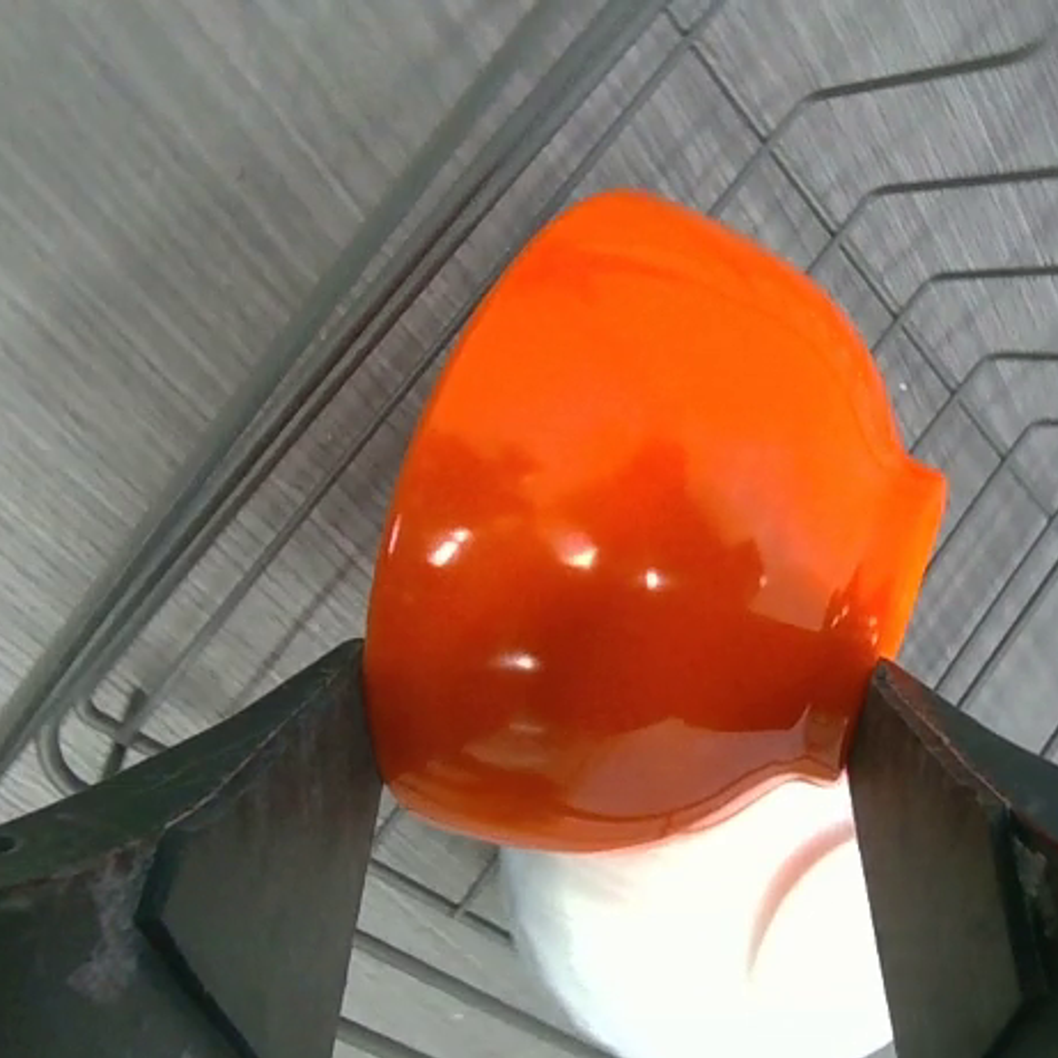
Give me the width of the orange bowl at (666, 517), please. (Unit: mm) 68 millimeters wide.
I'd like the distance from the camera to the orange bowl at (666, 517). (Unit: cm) Somewhere near 12.3 centimeters.
